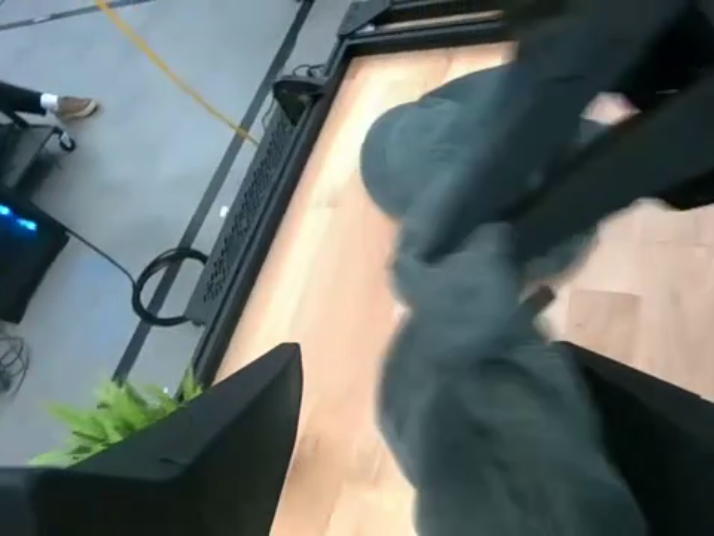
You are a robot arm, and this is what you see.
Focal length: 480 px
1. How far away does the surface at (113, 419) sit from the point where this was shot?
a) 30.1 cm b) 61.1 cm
a)
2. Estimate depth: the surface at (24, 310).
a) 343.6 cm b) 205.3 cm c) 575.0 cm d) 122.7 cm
b)
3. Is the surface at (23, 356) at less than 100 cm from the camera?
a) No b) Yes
a)
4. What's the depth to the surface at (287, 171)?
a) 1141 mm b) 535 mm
b)
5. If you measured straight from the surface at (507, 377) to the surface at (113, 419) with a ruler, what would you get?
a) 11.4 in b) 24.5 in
a)
